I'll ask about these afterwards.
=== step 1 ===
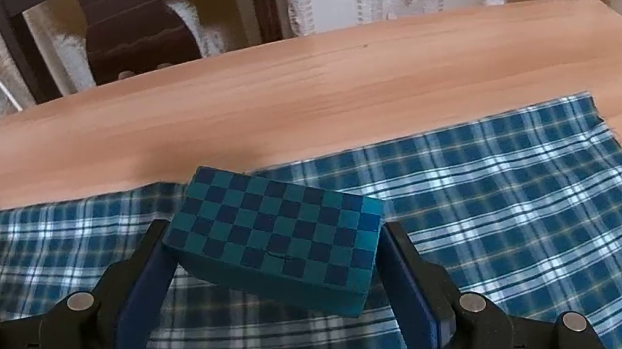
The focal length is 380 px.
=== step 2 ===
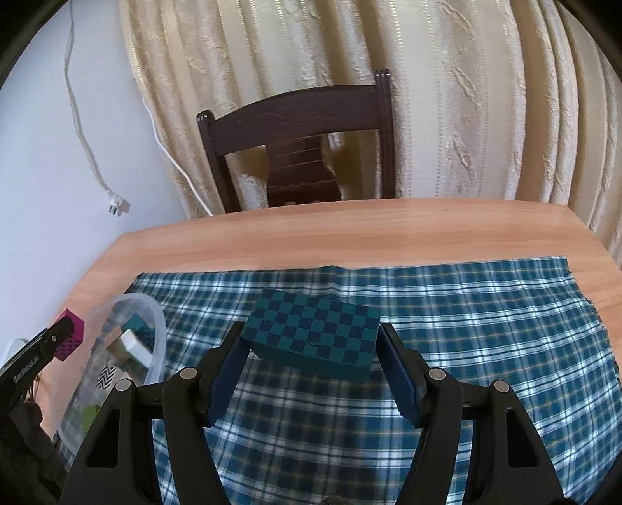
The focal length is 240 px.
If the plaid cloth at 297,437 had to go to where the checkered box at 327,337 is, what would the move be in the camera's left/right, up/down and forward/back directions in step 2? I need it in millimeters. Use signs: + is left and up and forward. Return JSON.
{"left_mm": -17, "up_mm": 88, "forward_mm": -35}

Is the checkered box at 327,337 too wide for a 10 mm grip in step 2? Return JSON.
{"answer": true}

